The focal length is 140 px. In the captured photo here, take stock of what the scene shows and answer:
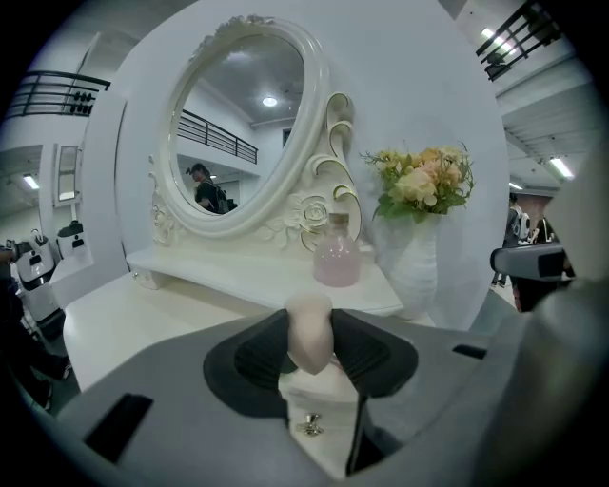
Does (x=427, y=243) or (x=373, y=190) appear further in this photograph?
(x=373, y=190)

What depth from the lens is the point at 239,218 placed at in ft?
0.92

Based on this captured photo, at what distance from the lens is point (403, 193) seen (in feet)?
0.63

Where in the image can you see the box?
(324,442)

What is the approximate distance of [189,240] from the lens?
34.3cm

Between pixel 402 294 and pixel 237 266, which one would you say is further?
pixel 237 266

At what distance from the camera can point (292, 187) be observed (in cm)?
25.6

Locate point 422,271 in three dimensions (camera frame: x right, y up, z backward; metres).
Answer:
(0.190, -0.048, -0.196)

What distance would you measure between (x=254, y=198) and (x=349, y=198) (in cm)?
17.8

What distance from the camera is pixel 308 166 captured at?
23.5cm

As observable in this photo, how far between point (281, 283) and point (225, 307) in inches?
6.57

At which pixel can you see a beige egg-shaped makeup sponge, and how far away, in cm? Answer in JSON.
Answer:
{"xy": [309, 334], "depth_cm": 8.5}

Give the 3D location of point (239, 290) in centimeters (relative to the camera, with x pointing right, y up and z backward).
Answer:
(-9.9, -7.2, -19.5)

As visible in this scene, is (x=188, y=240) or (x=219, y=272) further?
(x=188, y=240)

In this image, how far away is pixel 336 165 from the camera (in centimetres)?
22.9

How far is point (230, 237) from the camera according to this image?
30.9 cm

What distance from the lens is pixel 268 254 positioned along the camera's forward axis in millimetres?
306

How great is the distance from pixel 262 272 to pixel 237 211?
0.14 m

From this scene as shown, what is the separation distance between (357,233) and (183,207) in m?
0.44
